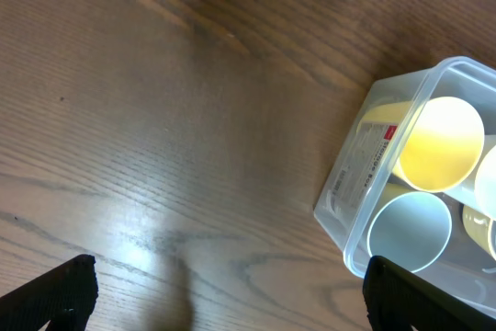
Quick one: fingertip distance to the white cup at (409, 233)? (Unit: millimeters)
256 mm.
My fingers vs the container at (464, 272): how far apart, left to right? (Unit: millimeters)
305 mm to the right.
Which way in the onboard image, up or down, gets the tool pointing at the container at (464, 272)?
Down.
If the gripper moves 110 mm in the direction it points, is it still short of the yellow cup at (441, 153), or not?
Yes.
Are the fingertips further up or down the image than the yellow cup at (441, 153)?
Down.
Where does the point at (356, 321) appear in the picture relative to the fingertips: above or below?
Below.
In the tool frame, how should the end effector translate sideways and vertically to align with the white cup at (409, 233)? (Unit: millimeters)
174 mm to the right and 108 mm down.
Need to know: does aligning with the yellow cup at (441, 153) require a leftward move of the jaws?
No.
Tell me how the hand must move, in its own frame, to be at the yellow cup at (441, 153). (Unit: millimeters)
186 mm to the right, 30 mm down and 164 mm forward.
